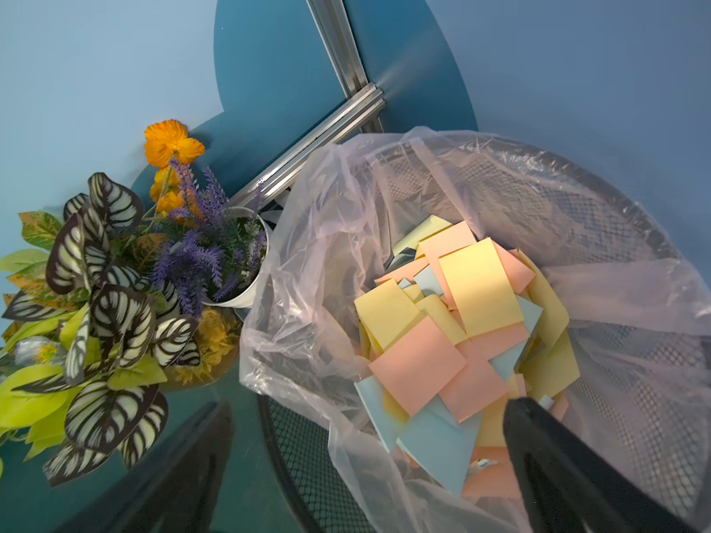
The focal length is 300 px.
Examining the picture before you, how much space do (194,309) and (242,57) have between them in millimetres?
293

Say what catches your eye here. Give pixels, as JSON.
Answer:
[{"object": "plastic-lined mesh bin", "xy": [627, 220]}]

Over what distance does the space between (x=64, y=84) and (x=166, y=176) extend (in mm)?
118

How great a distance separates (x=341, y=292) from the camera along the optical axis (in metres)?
0.25

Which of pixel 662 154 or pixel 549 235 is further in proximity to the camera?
pixel 549 235

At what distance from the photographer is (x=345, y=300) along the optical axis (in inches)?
10.30

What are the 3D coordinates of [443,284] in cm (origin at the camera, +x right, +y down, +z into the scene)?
(7.8, 1.5, 26.4)

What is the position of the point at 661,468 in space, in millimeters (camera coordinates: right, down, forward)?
(142, 88, 139)

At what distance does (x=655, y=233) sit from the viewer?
0.458 feet

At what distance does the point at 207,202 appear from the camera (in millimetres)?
342

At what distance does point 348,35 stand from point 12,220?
1.555ft

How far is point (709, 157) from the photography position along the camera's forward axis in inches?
5.67

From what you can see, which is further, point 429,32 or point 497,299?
point 429,32

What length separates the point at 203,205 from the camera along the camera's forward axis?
0.34m

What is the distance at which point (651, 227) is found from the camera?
140mm

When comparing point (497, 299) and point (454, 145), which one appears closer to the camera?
point (454, 145)

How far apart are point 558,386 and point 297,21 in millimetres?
454

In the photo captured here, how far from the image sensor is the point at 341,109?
447 mm
